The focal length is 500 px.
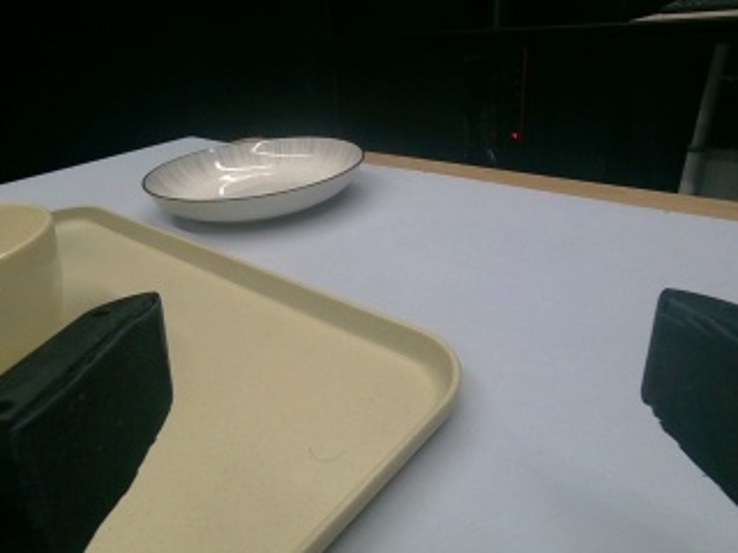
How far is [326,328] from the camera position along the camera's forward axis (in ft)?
0.780

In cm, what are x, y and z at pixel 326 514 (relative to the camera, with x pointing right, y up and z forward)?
(-1.3, -7.2, 14.9)

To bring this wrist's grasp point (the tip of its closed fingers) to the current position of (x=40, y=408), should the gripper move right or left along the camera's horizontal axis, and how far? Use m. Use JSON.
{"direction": "left", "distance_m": 0.044}

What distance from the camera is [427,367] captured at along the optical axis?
204 millimetres

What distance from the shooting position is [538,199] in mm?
378

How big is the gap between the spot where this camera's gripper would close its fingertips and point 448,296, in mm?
154

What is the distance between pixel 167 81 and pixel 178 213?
632 millimetres

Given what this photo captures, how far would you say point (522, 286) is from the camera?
0.871 ft

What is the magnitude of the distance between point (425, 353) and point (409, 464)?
50mm

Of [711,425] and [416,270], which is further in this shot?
[416,270]

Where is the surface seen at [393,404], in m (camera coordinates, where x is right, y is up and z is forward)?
(0.009, -0.048, 0.189)

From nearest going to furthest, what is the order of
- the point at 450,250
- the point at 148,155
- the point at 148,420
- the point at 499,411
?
the point at 148,420 < the point at 499,411 < the point at 450,250 < the point at 148,155

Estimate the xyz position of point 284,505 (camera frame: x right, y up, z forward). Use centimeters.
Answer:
(-2.6, -7.1, 15.3)

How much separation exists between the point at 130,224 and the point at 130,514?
0.250 metres

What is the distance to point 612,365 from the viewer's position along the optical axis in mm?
206

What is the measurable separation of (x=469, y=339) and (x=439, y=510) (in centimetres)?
9.0

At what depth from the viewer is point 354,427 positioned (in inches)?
7.11

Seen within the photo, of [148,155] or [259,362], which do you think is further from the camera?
[148,155]

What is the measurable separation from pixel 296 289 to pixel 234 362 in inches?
2.03

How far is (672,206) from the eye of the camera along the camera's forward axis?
391 millimetres

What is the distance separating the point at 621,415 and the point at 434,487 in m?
0.075

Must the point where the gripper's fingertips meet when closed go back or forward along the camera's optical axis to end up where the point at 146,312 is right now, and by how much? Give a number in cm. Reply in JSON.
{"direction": "back", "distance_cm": 3.6}

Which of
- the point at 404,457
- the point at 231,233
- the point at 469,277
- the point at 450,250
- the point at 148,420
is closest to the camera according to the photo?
the point at 148,420

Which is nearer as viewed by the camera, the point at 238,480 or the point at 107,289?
the point at 238,480

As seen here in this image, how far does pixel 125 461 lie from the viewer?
7.1 centimetres

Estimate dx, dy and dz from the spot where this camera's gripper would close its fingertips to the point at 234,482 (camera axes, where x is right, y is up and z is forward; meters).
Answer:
(-0.051, -0.061, 0.050)

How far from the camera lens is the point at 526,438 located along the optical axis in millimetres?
174
